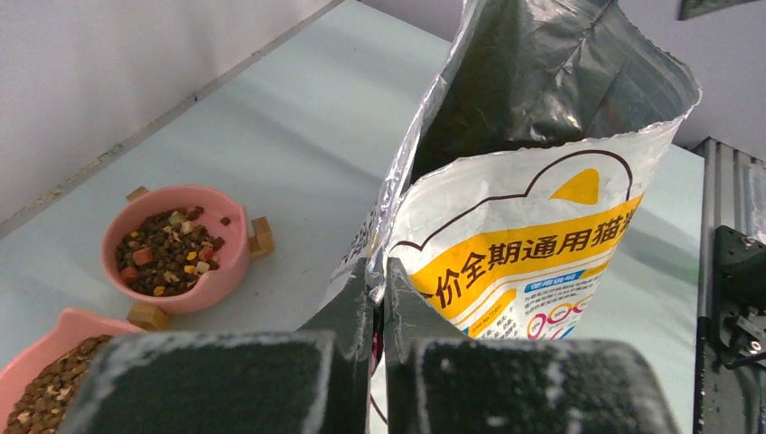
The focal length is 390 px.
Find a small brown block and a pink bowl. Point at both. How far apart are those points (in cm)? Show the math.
Small brown block: at (147, 316), depth: about 33.3 cm
Pink bowl: at (216, 284), depth: about 34.9 cm
Offset across the image: about 5.9 cm
Depth offset = 34.9 - 33.3 = 1.6 cm
Total distance = sqrt(offset across the image^2 + depth offset^2) = sqrt(5.9^2 + 1.6^2) = 6.1 cm
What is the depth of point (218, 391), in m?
0.031
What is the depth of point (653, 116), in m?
0.184
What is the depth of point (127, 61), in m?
0.454
